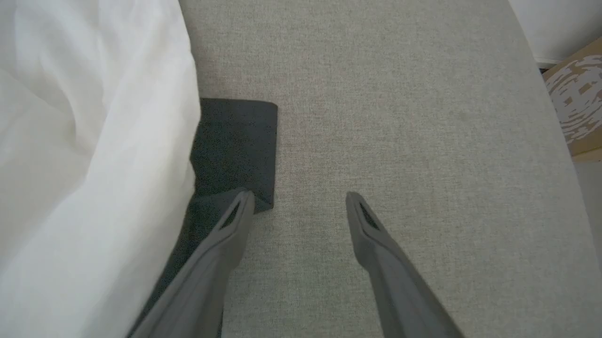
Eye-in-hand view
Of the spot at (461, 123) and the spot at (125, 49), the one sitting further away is the spot at (461, 123).
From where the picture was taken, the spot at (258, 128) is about 6.4 inches away.
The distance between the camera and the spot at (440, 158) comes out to 7.1 inches.
